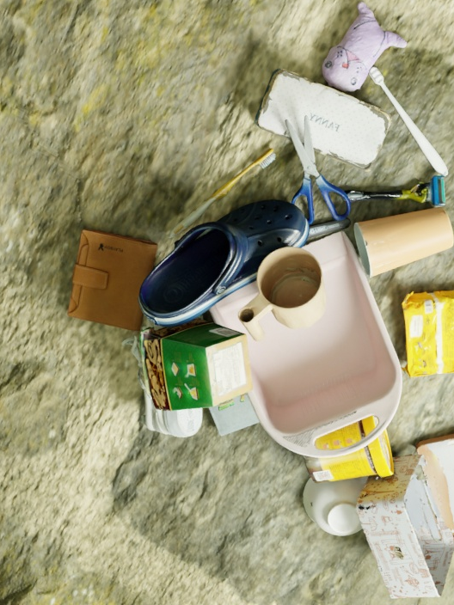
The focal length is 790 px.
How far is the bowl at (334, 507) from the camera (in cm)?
119.8
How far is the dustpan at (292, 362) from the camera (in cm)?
106.6
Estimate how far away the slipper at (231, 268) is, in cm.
103.3
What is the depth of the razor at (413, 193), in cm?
109.1
